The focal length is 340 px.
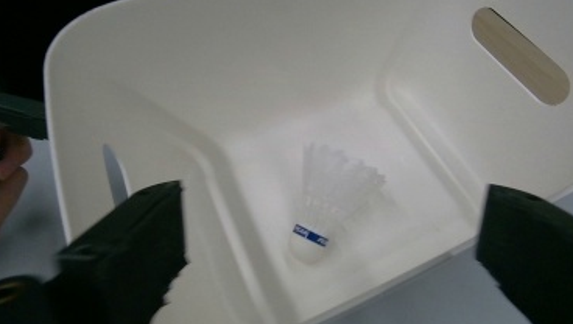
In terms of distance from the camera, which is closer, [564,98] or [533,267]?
[533,267]

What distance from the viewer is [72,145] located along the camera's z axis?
0.149 metres

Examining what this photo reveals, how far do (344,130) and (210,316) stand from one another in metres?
0.188

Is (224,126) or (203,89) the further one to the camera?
(224,126)

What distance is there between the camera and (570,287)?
62mm

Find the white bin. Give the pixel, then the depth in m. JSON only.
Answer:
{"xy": [224, 78], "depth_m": 0.245}

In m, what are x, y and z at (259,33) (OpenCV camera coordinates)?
(-0.018, -0.086, 0.230)

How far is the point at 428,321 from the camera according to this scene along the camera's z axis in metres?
0.228

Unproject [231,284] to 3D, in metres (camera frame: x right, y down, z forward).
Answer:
(-0.040, 0.090, 0.247)

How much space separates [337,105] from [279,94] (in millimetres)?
63

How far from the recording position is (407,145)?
0.297 m

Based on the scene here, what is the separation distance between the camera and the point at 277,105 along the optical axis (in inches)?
11.45

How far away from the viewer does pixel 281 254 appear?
0.257 meters

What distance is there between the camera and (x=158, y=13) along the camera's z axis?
0.187 meters

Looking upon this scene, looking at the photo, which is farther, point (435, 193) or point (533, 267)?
point (435, 193)

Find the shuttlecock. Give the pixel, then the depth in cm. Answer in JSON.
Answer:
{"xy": [326, 207], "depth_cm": 27.4}

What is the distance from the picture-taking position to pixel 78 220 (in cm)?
12.6

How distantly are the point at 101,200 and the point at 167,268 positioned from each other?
91 mm

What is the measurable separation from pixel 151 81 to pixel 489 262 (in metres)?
0.205
